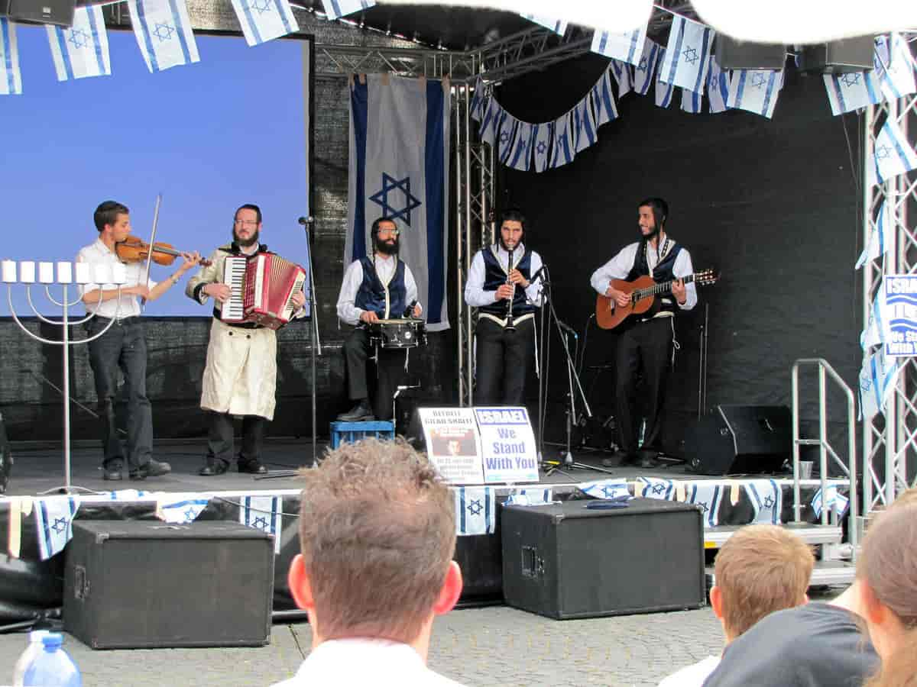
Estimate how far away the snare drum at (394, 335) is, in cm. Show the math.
Edges: (370, 334), (424, 333)
Real size ~ 37.3 cm
Size in the image = sqrt((424 - 370)**2 + (334 - 333)**2) = 54 px
Focal length ~ 1260 px
Depth = focal length * real size / size in the image = 1260 * 37.3 / 54 = 870.3 cm
